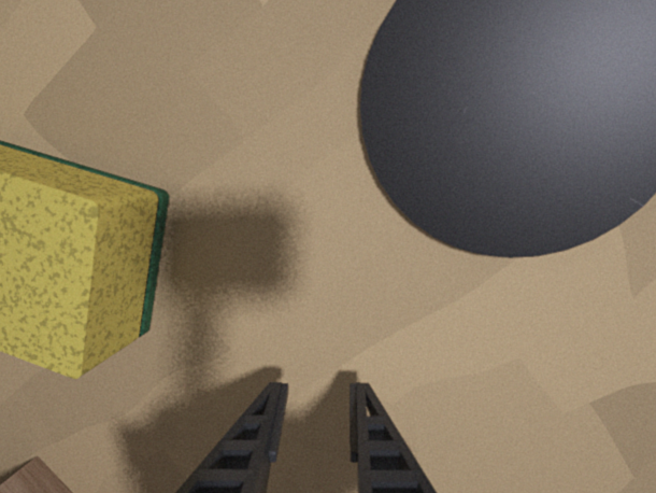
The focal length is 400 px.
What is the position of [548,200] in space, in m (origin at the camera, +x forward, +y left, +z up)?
(0.124, -0.071, 0.015)

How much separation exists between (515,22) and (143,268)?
15.3cm

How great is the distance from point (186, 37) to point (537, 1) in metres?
0.116

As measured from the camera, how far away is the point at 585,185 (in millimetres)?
120

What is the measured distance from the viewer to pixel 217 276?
16.2cm

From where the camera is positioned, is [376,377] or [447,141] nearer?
[447,141]

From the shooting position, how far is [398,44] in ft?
0.404

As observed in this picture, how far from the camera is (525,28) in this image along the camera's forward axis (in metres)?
0.114

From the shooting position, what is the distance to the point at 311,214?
14.7 centimetres

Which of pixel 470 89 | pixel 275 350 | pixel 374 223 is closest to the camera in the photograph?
pixel 470 89

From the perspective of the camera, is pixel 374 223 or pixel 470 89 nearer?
pixel 470 89

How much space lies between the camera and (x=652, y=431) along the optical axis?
0.137 m

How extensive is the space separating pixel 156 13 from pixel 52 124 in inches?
2.48

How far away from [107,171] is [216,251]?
2.15 inches

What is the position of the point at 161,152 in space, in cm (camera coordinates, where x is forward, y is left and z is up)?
(15.5, 6.4, 3.6)

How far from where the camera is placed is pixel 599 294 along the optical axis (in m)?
0.131

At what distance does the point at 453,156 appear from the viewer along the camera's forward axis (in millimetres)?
127
